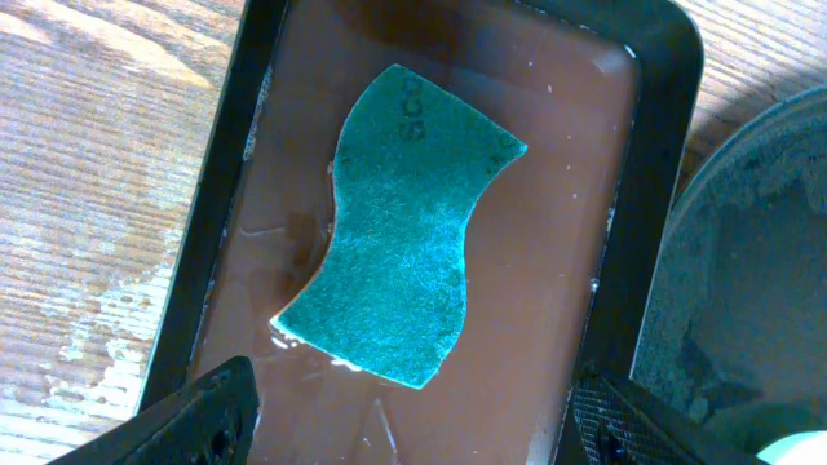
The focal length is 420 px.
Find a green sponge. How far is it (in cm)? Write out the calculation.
Location: (423, 150)
Opposite edges: (352, 363), (451, 96)
Size in pixels = sqrt((451 - 352)^2 + (363 - 96)^2) = 285 px
True size ≈ 11.3 cm
Distance from the camera = focal length * true size / size in pixels = 420 * 11.3 / 285 = 16.7 cm
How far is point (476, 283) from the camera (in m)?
0.199
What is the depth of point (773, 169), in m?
0.241
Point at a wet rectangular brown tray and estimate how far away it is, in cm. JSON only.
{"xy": [578, 70], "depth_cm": 20.6}
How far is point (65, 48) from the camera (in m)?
0.167
